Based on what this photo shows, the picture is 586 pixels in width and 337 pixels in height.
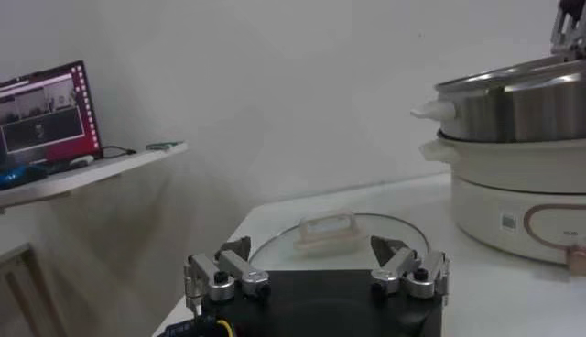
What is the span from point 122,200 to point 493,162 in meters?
0.94

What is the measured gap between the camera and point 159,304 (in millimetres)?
974

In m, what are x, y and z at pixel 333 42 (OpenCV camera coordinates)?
(0.094, -0.302, 0.697)

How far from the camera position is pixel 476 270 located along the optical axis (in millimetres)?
362

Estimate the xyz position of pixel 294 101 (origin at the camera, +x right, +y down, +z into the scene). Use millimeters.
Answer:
(3, -178, 746)

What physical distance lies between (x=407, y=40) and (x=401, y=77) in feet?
0.26

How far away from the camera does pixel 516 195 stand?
0.34 meters

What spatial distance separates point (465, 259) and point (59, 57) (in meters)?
1.06

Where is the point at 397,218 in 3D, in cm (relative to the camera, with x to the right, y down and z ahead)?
(19.0, 8.1, 54.8)

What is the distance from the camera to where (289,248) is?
1.716 feet

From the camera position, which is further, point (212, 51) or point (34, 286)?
point (34, 286)

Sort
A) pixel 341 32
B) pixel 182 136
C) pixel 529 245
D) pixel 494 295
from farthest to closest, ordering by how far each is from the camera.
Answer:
pixel 182 136 > pixel 341 32 > pixel 529 245 > pixel 494 295

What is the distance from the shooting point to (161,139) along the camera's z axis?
832mm

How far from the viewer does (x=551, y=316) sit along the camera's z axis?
0.28 metres

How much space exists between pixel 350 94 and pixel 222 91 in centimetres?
32.0

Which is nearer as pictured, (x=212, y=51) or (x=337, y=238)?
(x=337, y=238)

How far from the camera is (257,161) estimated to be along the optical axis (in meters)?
0.80

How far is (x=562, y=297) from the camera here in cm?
29.6

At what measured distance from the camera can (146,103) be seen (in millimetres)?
812

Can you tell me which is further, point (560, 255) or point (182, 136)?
point (182, 136)

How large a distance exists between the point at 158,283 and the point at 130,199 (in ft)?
0.93

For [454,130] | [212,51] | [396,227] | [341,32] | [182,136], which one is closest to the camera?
[454,130]

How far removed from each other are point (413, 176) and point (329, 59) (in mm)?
349
